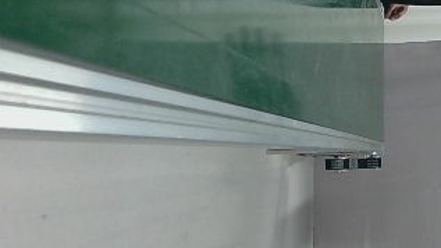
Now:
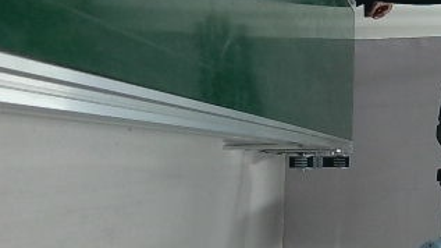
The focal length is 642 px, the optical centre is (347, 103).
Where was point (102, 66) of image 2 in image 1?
[261, 101]
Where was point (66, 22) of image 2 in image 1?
[246, 69]
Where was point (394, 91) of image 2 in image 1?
[418, 93]
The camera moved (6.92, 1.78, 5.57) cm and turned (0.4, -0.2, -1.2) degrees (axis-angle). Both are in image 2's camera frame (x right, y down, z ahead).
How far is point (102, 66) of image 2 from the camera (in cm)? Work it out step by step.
Match in image 1: (261, 101)
Lens distortion: small
Without the rotation = (261, 101) rotated by (-0.4, 0.2, 1.2) degrees = (263, 104)
Disparity in x = 263 - 102 = 161 px
Pixels from centre = 263 - 347 = -84 px
Depth = (focal length * move right - pixels from centre * move ahead) / disparity = (642 * 6.92 - (-84) * 5.57) / 161 = (4442.64 - (-467.88)) / 161 = 4910.52 / 161 = 30.5 cm
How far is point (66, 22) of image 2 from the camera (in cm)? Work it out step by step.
Match in image 1: (246, 69)
Lens distortion: small
Without the rotation = (246, 69) rotated by (-0.4, 0.2, 1.2) degrees = (249, 71)
Disparity in x = 249 - 66 = 183 px
Pixels from centre = 249 - 347 = -98 px
Depth = (focal length * move right - pixels from centre * move ahead) / disparity = (642 * 6.92 - (-98) * 5.57) / 183 = (4442.64 - (-545.86)) / 183 = 4988.5 / 183 = 27.3 cm
